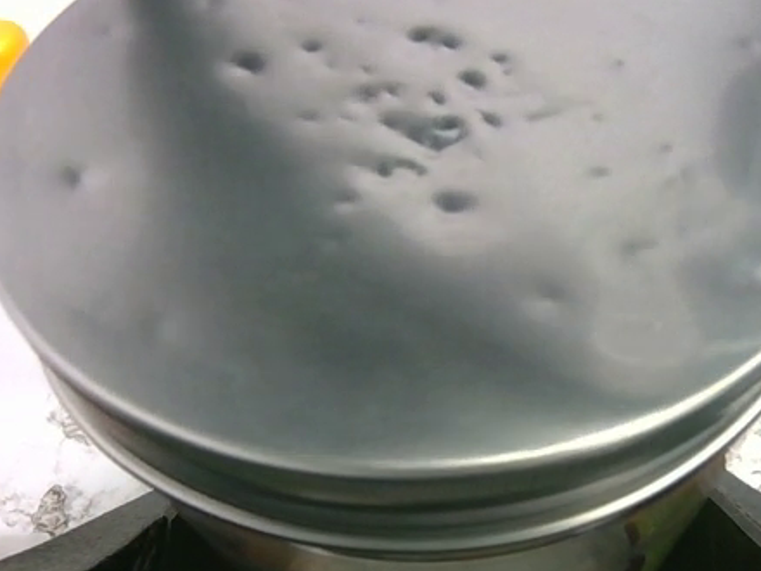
Operator: How much left-right adjustment before the fingers are lined up with the round metal lid at (364, 215)? A rough figure will do. Say it as you would aloud.
Robot: left: seven millimetres
Operator: Where along the depth axis is the round metal lid at (364, 215), counting from the camera? A rough figure will do. Say it as you would aloud.
Robot: fifty-seven millimetres
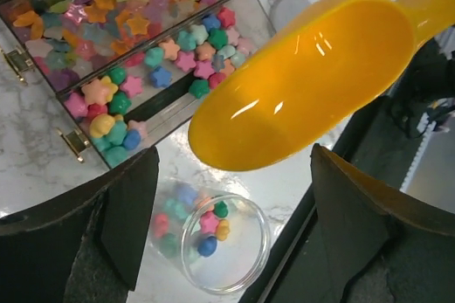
Operator: How much left-right adjustment before the fingers are lined up with the scoop at (348, 46)? A rough figure will do. Say it as you would aloud.
Robot: right: sixty millimetres
Operator: Where along the depth axis is the scoop at (348, 46), counting from the camera? A rough figure will do. Say it as you would aloud.
Robot: one hundred seventy-seven millimetres
